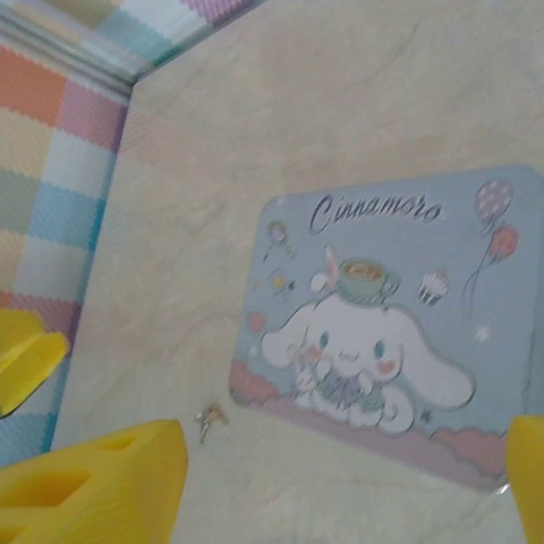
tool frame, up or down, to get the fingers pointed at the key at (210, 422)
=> down
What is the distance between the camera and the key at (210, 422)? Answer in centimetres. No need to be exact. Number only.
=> 40
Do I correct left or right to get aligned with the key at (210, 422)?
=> left
